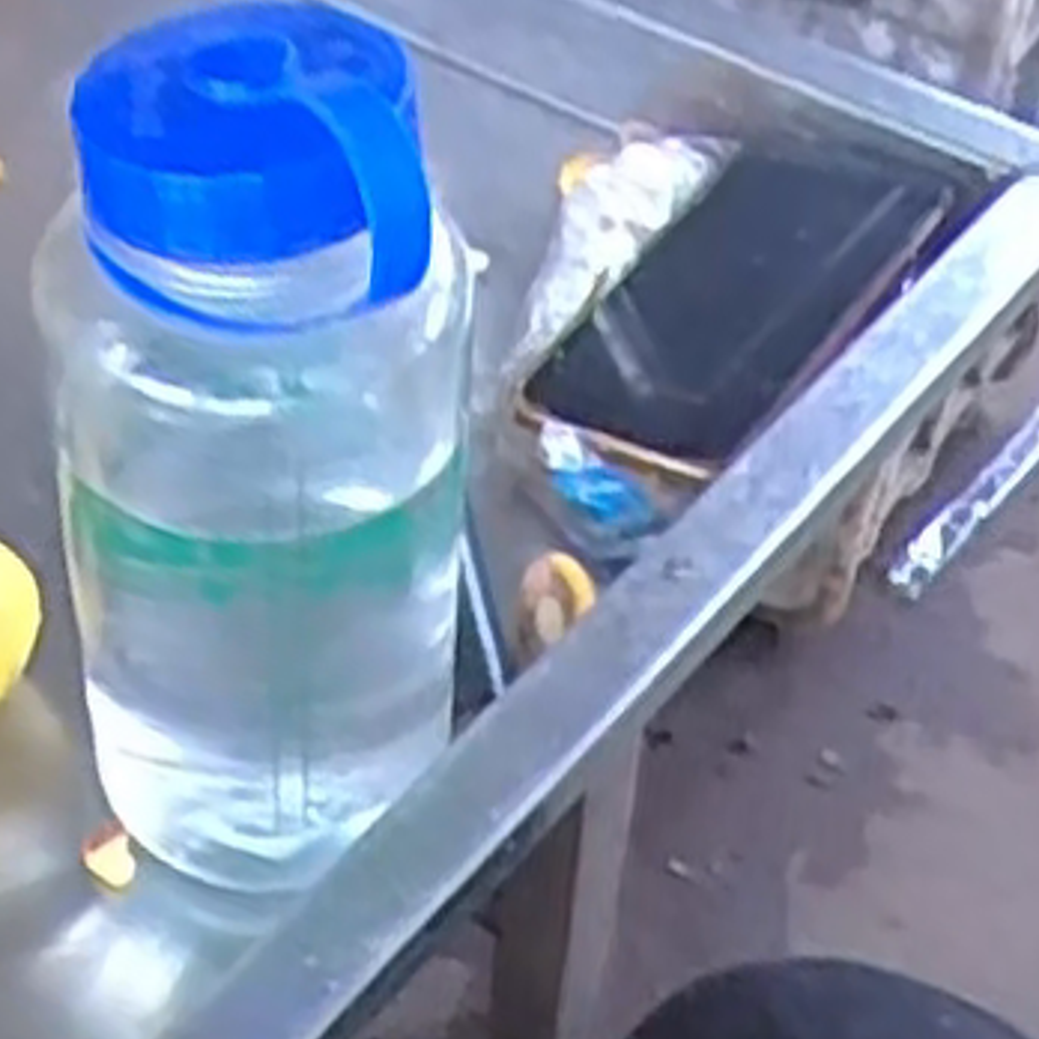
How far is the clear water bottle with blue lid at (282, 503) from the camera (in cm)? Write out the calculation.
Edges: (220, 4), (322, 872)
Real size ≈ 19.4 cm
Apparent size = √((322 − 220)² + (872 − 4)²) = 874 px
Focal length ≈ 1990 px
Depth = focal length × real size ÷ apparent size = 1990 × 19.4 ÷ 874 = 44.2 cm
